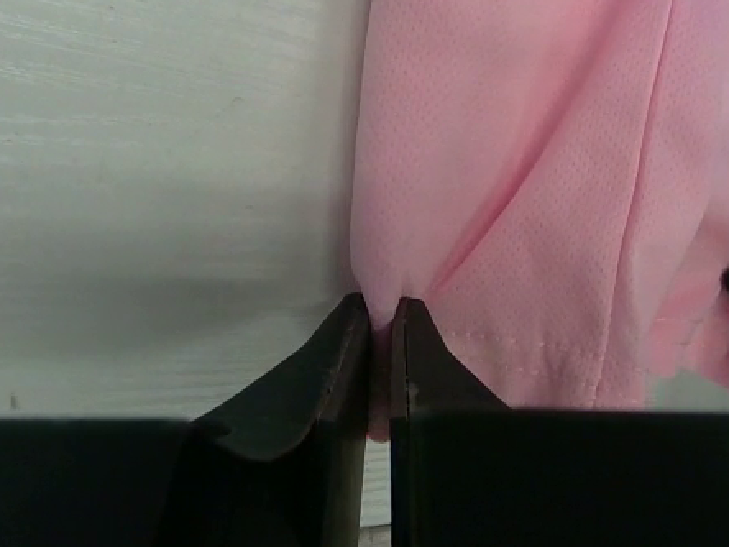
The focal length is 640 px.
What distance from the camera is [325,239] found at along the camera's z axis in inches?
5.80

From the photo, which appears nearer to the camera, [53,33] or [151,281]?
[53,33]

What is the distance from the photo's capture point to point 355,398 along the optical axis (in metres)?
0.117

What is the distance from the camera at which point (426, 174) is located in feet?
0.463

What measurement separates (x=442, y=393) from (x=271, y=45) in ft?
0.260

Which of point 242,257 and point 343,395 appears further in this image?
point 242,257

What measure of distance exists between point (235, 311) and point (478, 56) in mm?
78

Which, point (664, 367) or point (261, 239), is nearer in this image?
point (261, 239)

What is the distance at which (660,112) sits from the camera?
14.7cm

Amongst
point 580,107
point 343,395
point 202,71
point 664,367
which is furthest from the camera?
point 664,367

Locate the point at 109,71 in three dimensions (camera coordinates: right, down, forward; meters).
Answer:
(-0.047, -0.037, 0.118)

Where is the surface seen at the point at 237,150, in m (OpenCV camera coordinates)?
(-0.026, -0.025, 0.132)

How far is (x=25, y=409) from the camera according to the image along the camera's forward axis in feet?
0.435

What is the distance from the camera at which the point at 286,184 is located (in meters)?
0.139

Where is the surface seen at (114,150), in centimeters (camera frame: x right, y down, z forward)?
(-4.7, -2.3, 12.3)

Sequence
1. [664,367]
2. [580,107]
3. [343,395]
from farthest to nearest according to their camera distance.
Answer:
1. [664,367]
2. [580,107]
3. [343,395]

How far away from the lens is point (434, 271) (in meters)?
0.149

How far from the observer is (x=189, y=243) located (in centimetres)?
13.5

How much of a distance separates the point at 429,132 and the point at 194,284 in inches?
2.36

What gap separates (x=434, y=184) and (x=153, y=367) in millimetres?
72

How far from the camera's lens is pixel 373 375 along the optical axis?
0.143 meters

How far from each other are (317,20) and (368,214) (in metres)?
0.042

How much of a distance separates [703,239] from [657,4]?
0.067 meters
